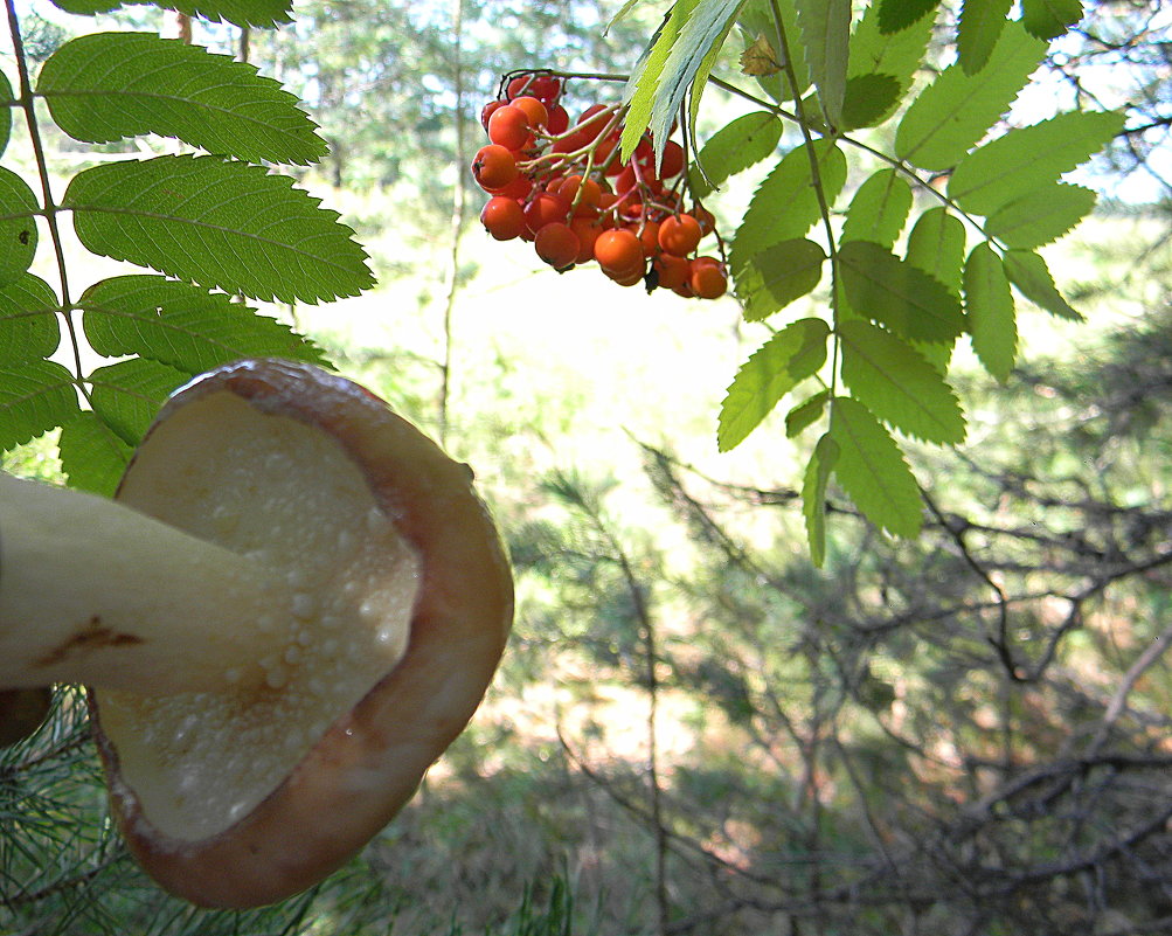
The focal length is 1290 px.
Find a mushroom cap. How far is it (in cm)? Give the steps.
Position in the image: (385, 712)
Edge pixels: (258, 903), (389, 411)
Span in pixels = √((389 - 258)² + (903 - 411)²) = 509 px
Actual span ≈ 5.5 cm
Depth = focal length · actual span / span in pixels = 1290 · 5.5 / 509 = 13.9 cm
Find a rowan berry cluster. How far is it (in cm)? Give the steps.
Position in the image: (590, 191)
Edge pixels: (482, 113), (726, 290)
Span in pixels = √((726 - 482)² + (290 - 113)²) = 301 px
Actual span ≈ 6.7 cm
Depth = focal length · actual span / span in pixels = 1290 · 6.7 / 301 = 28.7 cm
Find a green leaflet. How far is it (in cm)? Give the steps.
Position in the image: (217, 226)
Edge pixels: (67, 188), (369, 271)
Span in pixels = √((369 - 67)² + (271 - 188)²) = 313 px
Actual span ≈ 5.1 cm
Depth = focal length · actual span / span in pixels = 1290 · 5.1 / 313 = 21.0 cm
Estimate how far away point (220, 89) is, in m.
0.206
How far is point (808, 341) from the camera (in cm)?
27.7
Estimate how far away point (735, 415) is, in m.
0.268
